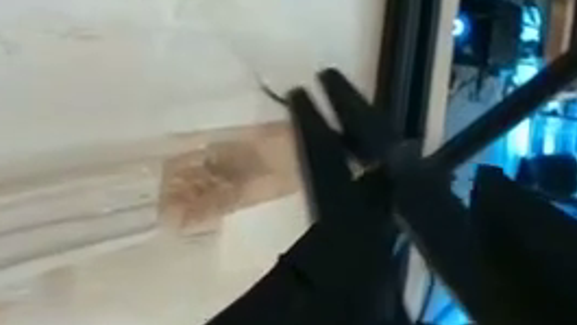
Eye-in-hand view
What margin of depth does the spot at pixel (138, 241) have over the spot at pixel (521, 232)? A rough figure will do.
About 230 mm further away.
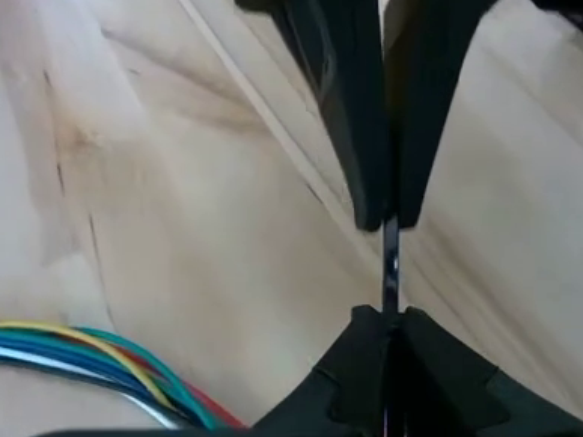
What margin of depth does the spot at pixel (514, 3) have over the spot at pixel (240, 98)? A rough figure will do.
About 46 mm further away.
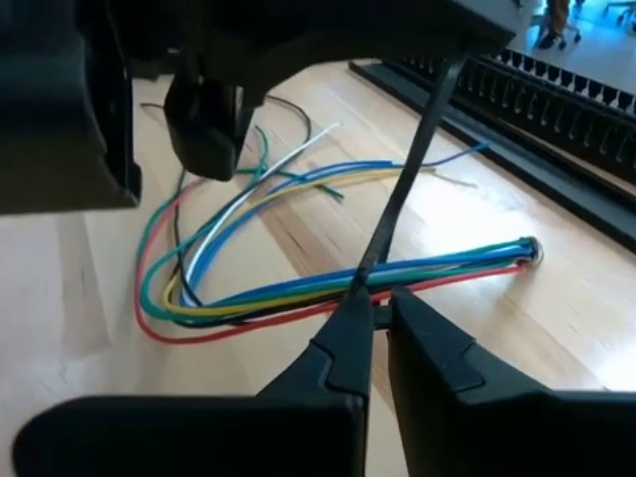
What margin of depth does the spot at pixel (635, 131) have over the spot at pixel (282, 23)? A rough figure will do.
About 176 mm further away.
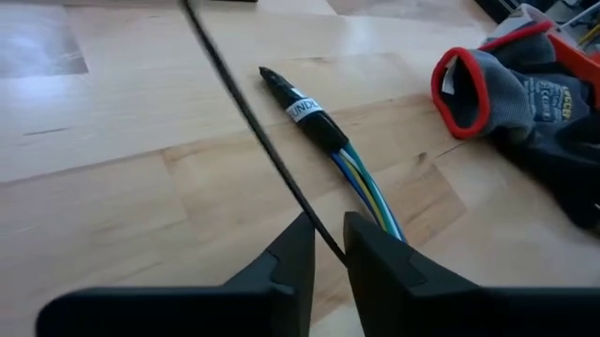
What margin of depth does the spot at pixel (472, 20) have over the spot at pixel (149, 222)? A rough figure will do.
About 306 mm further away.
